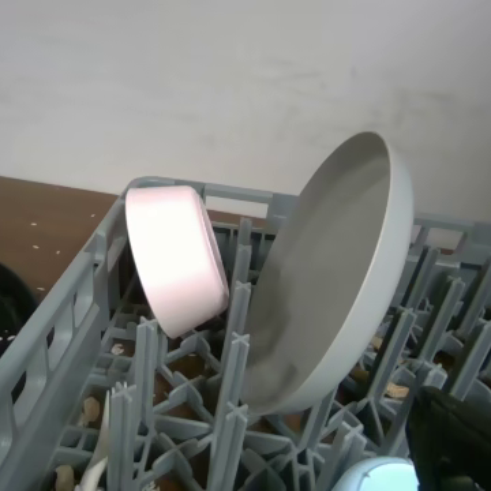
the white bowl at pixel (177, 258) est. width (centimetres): 5.7
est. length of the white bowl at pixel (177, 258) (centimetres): 10.2
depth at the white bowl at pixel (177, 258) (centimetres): 29.0
